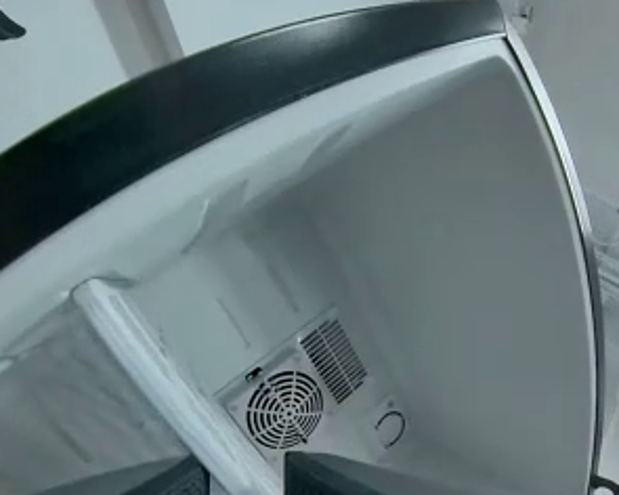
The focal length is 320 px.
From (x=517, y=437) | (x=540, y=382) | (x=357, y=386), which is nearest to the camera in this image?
(x=540, y=382)

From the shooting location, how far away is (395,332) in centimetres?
29.7

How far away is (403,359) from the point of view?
1.007 ft

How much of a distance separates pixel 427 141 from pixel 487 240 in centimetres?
6.8

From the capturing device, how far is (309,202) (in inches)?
11.51

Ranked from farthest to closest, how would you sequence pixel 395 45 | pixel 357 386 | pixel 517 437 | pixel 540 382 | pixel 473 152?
pixel 357 386 → pixel 517 437 → pixel 540 382 → pixel 473 152 → pixel 395 45

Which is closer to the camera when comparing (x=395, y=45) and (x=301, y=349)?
(x=395, y=45)

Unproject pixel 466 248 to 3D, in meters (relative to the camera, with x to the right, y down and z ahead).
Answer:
(0.101, -0.001, 0.202)

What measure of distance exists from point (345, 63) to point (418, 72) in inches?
1.15

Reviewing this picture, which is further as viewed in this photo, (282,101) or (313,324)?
(313,324)

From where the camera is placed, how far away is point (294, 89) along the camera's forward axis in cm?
7.2

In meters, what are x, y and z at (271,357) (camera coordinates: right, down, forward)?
(-0.032, 0.098, 0.270)

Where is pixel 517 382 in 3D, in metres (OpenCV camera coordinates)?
(0.162, 0.095, 0.213)

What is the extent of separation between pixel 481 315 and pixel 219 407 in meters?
0.220

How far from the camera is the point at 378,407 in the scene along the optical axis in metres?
0.326

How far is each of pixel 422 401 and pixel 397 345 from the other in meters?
0.078

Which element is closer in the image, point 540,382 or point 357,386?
point 540,382

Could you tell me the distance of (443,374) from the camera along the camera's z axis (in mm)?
272

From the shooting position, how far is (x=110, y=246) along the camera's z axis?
2.08 inches

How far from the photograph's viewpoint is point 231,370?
251 millimetres

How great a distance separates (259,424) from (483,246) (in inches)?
9.00

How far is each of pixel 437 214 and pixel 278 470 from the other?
26.0cm

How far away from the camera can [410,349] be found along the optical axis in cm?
29.2
